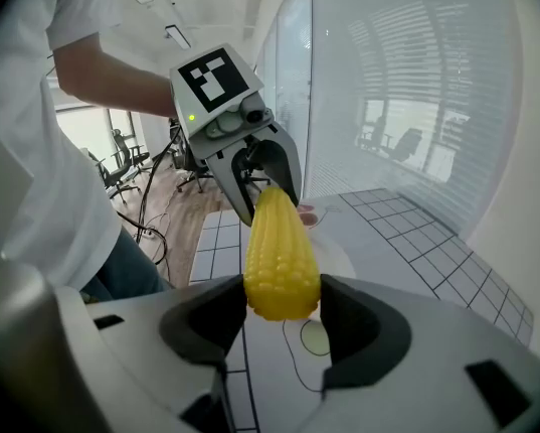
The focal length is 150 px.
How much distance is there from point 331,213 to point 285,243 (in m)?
0.300

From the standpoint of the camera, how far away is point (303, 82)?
0.879m

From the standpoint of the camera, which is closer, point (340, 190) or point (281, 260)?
point (281, 260)

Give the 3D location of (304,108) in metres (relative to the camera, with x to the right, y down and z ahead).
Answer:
(0.251, -0.828, 0.972)

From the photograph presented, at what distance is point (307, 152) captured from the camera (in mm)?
1105

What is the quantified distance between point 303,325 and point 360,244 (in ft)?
0.617

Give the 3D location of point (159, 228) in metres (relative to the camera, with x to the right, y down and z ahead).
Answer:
(-1.192, 0.141, 1.462)

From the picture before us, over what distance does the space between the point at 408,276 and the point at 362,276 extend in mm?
88

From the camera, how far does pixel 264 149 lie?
18.5 cm

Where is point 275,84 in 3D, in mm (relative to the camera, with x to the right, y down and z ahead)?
(32, -1705, 1544)

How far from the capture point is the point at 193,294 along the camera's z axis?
0.063m

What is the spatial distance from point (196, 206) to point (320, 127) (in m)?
1.554

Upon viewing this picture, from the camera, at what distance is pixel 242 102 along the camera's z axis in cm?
12.2

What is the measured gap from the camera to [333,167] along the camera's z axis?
0.802 meters

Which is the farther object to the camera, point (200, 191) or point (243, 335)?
point (200, 191)

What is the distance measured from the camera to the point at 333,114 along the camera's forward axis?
0.671 meters

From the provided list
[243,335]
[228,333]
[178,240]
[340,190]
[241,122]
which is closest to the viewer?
[228,333]

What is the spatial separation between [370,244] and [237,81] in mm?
334

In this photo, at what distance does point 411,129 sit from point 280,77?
1704mm

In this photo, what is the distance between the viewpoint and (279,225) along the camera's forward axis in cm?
10.4

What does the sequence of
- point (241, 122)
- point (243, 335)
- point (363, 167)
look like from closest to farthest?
point (241, 122)
point (243, 335)
point (363, 167)

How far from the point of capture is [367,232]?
29.1 centimetres

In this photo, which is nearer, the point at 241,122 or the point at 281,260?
the point at 281,260
